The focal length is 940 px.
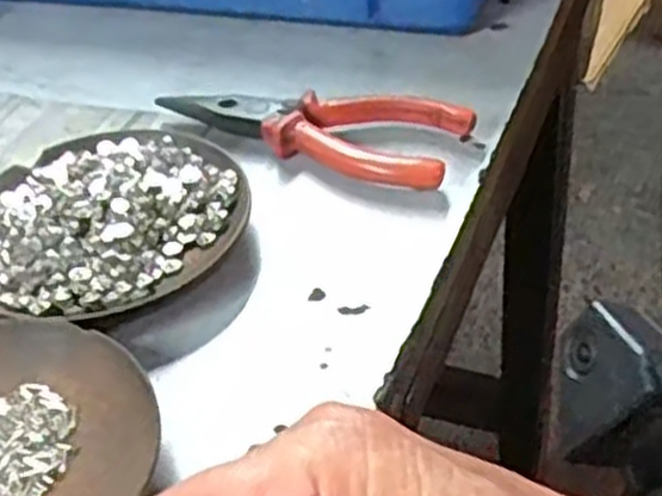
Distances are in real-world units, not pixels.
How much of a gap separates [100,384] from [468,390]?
0.58 m

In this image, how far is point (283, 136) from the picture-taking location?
0.40 metres

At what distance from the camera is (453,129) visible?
402 millimetres

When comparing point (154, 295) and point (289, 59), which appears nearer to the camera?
point (154, 295)

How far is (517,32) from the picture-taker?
48.4 centimetres

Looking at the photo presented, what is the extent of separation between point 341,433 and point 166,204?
220mm

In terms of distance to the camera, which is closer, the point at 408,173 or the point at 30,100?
the point at 408,173

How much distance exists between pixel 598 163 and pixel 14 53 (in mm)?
1159

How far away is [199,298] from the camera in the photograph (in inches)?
13.53

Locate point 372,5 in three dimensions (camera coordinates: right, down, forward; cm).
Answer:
(2.2, -12.6, 48.5)

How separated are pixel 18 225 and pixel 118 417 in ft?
0.36

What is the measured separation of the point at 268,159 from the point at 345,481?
0.27m

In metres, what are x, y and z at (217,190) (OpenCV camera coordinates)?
(-0.045, -0.023, 0.372)

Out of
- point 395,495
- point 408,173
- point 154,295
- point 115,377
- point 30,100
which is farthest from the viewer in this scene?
point 30,100

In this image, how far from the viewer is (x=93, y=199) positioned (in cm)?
36.4

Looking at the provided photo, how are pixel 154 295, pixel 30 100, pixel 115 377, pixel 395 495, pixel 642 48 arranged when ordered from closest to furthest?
1. pixel 395 495
2. pixel 115 377
3. pixel 154 295
4. pixel 30 100
5. pixel 642 48

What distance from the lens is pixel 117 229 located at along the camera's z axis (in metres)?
0.35

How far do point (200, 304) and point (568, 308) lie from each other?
101.8cm

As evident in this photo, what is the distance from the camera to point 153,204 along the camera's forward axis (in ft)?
1.19

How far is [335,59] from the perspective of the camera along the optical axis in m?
0.48

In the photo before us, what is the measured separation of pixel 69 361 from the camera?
0.31m

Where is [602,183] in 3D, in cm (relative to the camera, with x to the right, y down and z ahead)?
(43.3, -10.3, 148.0)

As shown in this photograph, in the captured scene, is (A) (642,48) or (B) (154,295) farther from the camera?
(A) (642,48)
